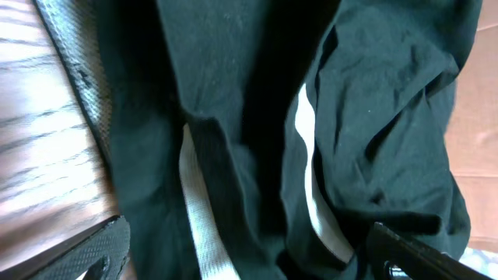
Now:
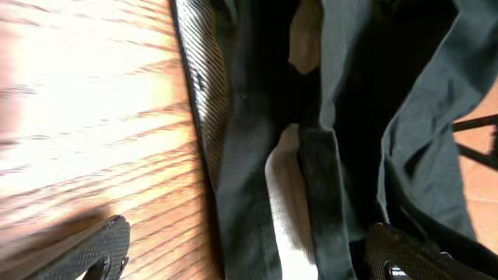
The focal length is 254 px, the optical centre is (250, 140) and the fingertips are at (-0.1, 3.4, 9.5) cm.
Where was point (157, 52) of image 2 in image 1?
[19, 47]
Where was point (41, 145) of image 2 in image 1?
out of view
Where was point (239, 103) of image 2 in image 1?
[120, 98]
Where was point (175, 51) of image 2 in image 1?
[45, 46]
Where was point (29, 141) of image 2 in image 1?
out of view
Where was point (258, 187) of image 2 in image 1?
[171, 193]
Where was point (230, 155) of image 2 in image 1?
[120, 161]
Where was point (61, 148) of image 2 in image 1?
out of view
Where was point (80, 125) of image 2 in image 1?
out of view
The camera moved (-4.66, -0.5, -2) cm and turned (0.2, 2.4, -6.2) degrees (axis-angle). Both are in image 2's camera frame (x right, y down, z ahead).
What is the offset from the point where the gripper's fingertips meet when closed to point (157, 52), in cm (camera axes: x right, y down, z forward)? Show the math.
In image 1: (19, 47)
Lens distortion: small
Corrected for the turn = (19, 47) rotated by (-0.2, -2.4, 6.2) degrees = (11, 18)
Disparity in x = 11 − 157 = -146 px
Pixels from centre = 11 − 250 = -239 px
Depth = (focal length × move right − pixels from centre × move ahead) / disparity = (254 × (-4.66) − (-239) × (-2)) / (-146) = (-1183.64 − 478) / (-146) = -1661.64 / (-146) = 11.4 cm
Right of the camera = (x − centre x) × depth / focal length = (157 − 250) × 11.4 / 254 = -4.2 cm
Down from the camera = (y − centre y) × depth / focal length = (52 − 140) × 11.4 / 254 = -3.9 cm
From the fingertips = (right, down, depth) − fingertips = (-4.2, -3.9, 11.4) − (-0.1, 3.4, 9.5) = (-4.1, -7.3, 1.9) cm
Between the fingers? no
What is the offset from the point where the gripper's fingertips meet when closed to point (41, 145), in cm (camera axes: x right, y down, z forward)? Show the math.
In image 1: out of view, so can't triangulate
Estimated depth ≈ 8.4 cm
Right of the camera = (x − centre x) × depth / focal length = (41 − 250) × 8.4 / 254 = -6.9 cm
Down from the camera = (y − centre y) × depth / focal length = (145 − 140) × 8.4 / 254 = 0.2 cm
From the fingertips = (right, down, depth) − fingertips = (-6.9, 0.2, 8.4) − (-0.1, 3.4, 9.5) = (-6.8, -3.2, -1.1) cm
Between the fingers? no
